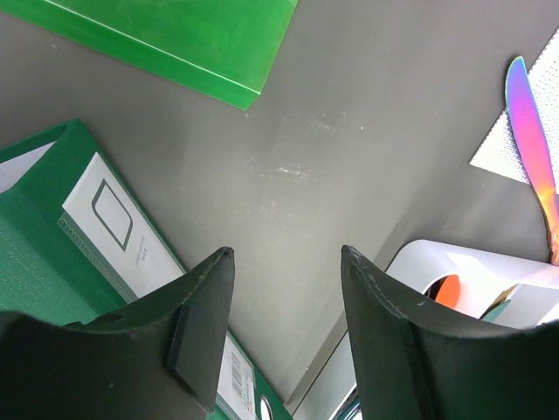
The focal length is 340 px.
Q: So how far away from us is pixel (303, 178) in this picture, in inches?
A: Approx. 7.9 in.
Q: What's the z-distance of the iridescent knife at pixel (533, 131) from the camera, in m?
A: Approx. 0.219 m.
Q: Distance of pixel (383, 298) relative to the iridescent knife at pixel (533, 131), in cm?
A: Approx. 20.2 cm.
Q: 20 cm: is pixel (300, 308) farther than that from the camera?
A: Yes.
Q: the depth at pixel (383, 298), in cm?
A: Approx. 8.9 cm.
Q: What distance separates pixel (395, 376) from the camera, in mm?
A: Approx. 73 mm.
